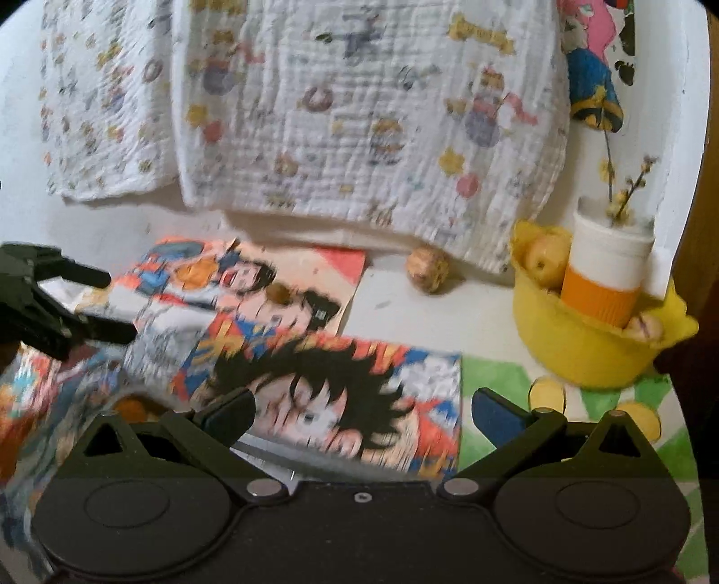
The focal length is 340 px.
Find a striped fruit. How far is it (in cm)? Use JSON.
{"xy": [428, 270], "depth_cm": 38.4}
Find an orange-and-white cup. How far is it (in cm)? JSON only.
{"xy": [607, 270], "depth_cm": 22.6}
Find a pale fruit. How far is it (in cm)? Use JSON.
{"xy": [546, 261], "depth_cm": 29.7}
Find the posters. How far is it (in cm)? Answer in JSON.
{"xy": [360, 382], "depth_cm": 29.1}
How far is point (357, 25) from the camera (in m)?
0.262
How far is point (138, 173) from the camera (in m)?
0.409
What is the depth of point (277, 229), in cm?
43.4
